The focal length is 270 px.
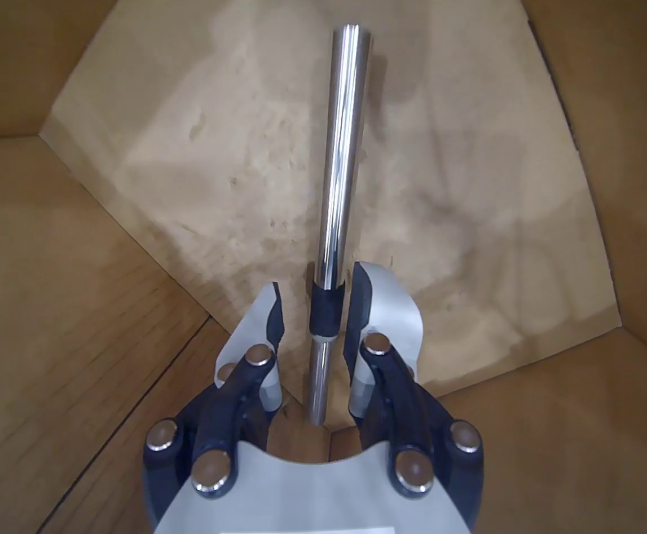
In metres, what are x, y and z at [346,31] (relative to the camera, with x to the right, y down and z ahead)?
(0.008, -0.086, 0.096)

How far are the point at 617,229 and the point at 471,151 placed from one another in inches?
3.20

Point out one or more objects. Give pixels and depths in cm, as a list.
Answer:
- chrome rod (342,144): 11.2 cm

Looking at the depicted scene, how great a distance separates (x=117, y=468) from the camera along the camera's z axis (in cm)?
10.7

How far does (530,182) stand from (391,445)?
136mm

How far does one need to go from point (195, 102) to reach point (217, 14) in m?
0.039

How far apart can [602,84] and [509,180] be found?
0.162 ft

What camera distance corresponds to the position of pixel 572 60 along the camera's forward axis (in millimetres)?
95

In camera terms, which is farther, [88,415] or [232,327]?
[232,327]

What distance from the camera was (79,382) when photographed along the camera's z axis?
0.111 meters

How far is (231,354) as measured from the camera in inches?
3.58

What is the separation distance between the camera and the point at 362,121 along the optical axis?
0.112 meters

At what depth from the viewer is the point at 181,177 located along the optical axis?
14.9 centimetres

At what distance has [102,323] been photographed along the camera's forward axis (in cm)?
13.0

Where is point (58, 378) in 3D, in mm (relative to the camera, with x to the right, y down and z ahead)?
(-107, 45, 105)

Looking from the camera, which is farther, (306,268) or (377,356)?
(306,268)

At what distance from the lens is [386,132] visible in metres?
0.127

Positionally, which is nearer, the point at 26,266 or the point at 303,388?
the point at 26,266
